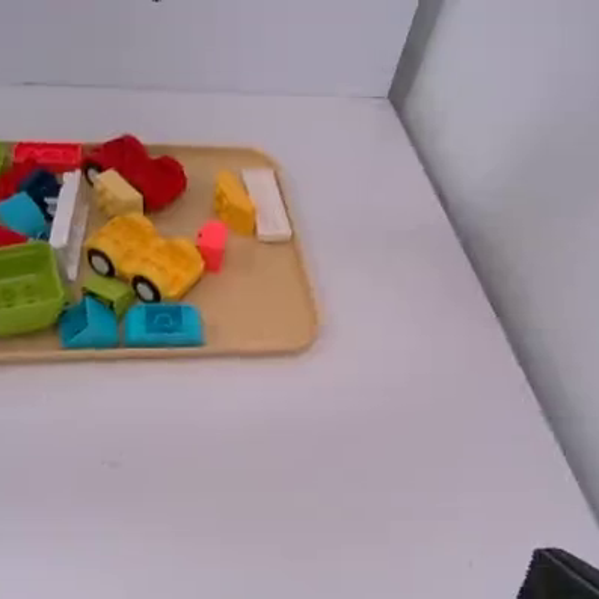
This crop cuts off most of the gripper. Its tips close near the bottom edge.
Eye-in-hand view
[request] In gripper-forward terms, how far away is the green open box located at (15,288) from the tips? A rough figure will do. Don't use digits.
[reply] fifteen inches
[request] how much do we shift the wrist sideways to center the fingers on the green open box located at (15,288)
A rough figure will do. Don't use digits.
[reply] left: seven inches
